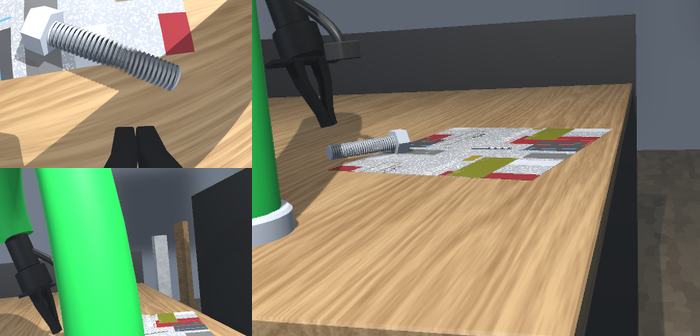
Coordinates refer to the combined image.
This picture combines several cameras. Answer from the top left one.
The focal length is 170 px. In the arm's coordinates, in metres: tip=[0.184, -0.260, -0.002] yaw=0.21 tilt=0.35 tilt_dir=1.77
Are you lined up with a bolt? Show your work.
Bolt: at (86, 44)
Where the gripper would land: (127, 117)
Error right in the image: about -0.028 m
Error up in the image: about 0.052 m
Image right, in the arm's axes = (cos(yaw), sin(yaw)) = (cos(0.21), sin(0.21)) = (0.978, 0.208)
Image up, in the arm's axes = (-sin(yaw), cos(yaw)) = (-0.208, 0.978)
Move = error right * image right + error up * image up = -0.028 * (0.978, 0.208) + 0.052 * (-0.208, 0.978) = (-0.038, 0.045) m
Target = tip + move = (0.184, -0.260) + (-0.038, 0.045) = (0.146, -0.215) m
Length of the move = sqrt((-0.038)^2 + 0.045^2) = 0.059 m
Lined up (within 0.02 m)? 0.059 >= 0.02, so no
